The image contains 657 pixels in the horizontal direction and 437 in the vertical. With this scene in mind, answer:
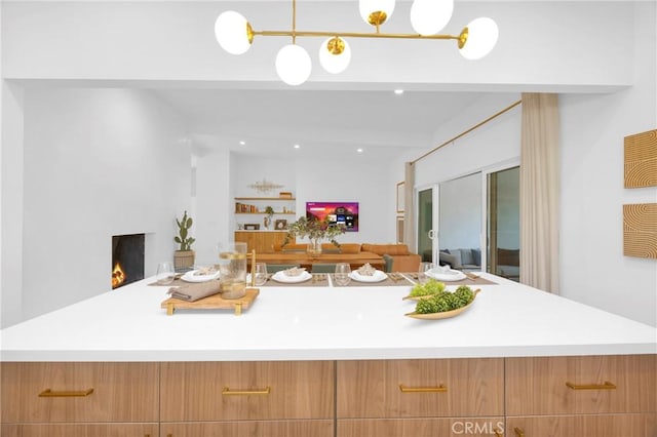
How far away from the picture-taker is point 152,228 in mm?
4352

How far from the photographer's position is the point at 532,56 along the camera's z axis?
2057 mm

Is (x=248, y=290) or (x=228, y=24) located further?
(x=248, y=290)

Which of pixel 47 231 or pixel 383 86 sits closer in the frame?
pixel 383 86

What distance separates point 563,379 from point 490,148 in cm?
329

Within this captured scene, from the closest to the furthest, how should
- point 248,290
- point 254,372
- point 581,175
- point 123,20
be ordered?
point 254,372 → point 248,290 → point 123,20 → point 581,175

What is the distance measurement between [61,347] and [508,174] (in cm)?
393

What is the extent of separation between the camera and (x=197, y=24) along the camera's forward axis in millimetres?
2045

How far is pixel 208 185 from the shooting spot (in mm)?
7707

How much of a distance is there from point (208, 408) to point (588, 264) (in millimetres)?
2802

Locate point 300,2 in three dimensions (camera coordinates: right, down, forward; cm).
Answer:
(-19, -145, 209)

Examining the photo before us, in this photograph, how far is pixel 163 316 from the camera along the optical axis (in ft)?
4.08

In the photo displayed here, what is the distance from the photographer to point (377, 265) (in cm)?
381

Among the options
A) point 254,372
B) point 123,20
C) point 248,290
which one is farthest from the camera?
point 123,20

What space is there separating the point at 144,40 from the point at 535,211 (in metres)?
3.29

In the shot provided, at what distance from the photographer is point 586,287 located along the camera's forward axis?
2.43 m

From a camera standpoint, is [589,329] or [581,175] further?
[581,175]

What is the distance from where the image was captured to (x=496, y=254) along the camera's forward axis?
3.70m

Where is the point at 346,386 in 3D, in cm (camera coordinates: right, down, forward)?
(6, 52, 97)

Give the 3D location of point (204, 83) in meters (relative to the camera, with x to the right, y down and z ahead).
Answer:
(-0.84, -0.92, 2.12)

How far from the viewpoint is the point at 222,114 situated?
16.0 feet

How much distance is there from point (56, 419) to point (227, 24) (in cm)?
137

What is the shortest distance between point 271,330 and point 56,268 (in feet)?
9.16
